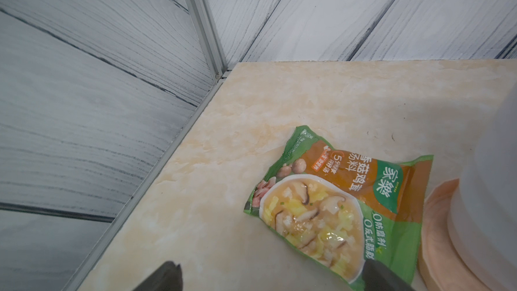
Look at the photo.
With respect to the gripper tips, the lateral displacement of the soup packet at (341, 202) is 69 millimetres right.
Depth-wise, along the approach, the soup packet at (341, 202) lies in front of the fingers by 78 millimetres.
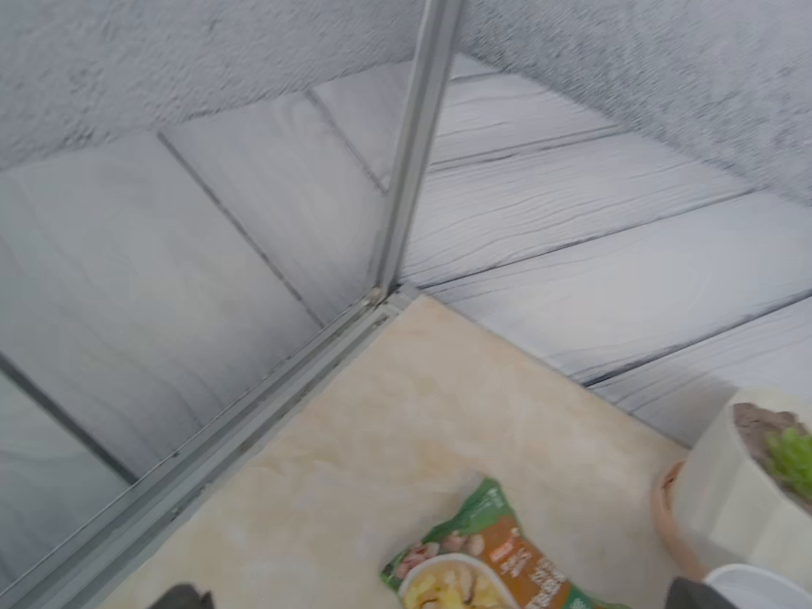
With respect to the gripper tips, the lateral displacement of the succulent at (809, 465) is 309 millimetres right.
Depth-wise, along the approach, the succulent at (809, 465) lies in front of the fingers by 239 millimetres.
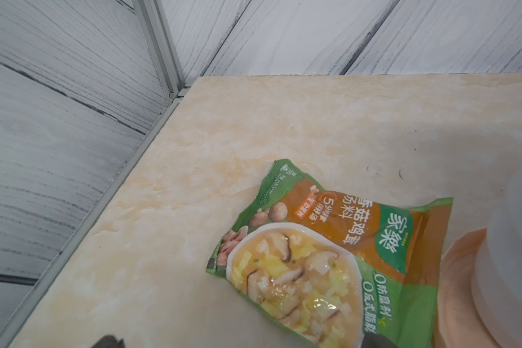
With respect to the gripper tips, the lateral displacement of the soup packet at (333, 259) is 69 millimetres right.
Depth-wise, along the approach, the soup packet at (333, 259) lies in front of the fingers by 78 millimetres.
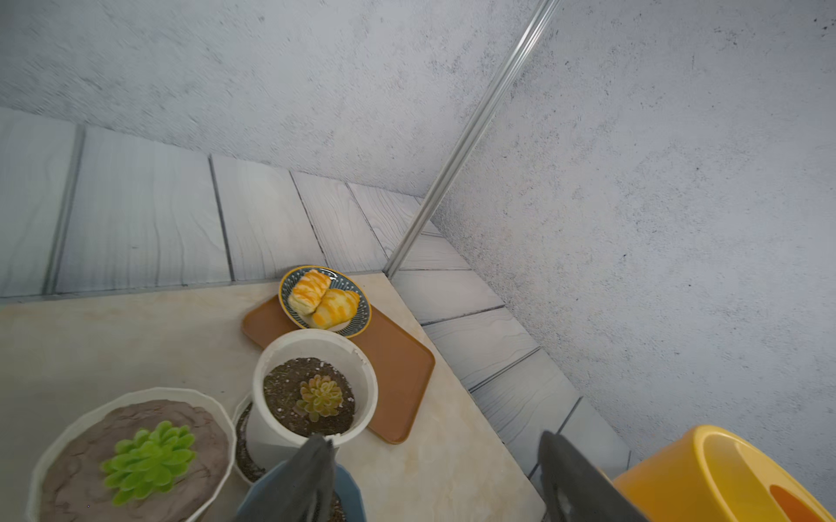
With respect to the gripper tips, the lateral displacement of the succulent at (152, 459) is 256 millimetres left.
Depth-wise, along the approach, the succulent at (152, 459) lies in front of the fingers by 108 millimetres.
